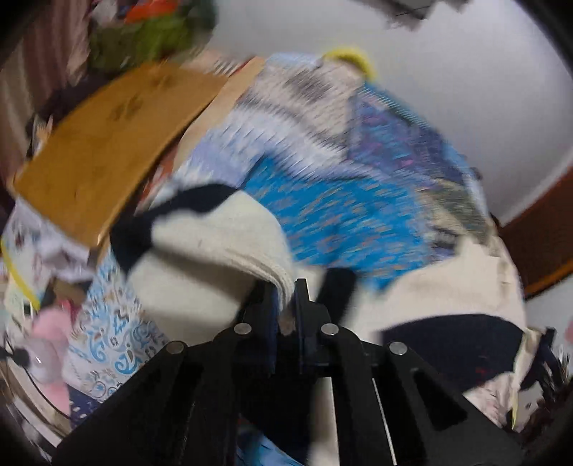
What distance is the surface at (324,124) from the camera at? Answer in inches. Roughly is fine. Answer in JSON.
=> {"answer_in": 16}
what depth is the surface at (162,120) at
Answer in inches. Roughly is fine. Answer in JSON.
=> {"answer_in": 13}
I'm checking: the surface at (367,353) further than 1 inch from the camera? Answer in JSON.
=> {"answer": true}
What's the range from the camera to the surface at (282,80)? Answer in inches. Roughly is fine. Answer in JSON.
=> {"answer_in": 16}
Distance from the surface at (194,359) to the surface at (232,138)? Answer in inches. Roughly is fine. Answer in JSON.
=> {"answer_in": 12}
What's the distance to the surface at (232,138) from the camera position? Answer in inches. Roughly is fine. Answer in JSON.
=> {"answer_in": 12}
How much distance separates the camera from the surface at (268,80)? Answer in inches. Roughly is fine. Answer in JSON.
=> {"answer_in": 16}
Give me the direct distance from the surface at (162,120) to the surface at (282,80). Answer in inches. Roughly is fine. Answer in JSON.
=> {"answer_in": 11}
